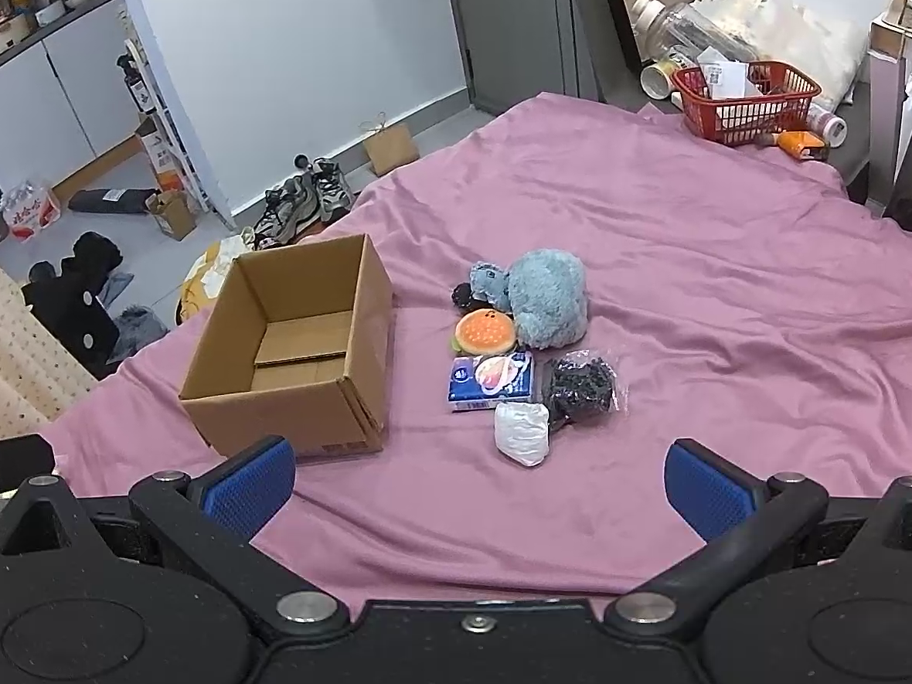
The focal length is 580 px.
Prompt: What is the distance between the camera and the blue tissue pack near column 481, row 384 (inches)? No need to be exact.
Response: Close to 19 in.

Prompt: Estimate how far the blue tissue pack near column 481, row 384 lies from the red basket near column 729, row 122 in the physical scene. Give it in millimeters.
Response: approx 525 mm

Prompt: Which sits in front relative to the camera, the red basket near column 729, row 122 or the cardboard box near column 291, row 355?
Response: The cardboard box.

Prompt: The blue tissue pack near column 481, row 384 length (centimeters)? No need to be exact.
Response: Roughly 7 cm.

